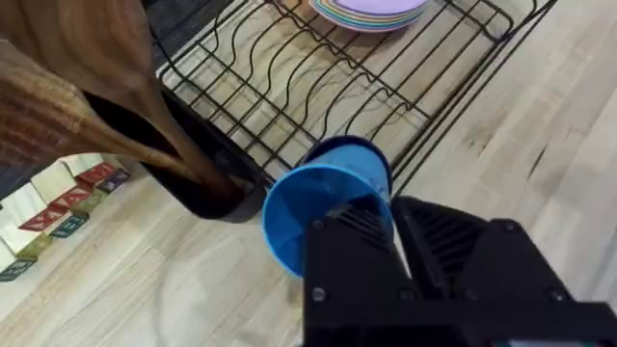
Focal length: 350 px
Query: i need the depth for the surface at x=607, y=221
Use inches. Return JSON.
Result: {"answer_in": 15.8}
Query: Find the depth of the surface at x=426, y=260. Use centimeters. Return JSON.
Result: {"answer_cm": 14.1}
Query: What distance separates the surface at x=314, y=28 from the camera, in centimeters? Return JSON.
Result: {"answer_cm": 44.6}
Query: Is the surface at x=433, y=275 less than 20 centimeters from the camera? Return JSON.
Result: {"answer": true}
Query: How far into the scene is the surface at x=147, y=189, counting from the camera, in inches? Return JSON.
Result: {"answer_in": 14.9}
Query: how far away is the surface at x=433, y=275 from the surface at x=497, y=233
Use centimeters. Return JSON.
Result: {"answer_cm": 4.1}
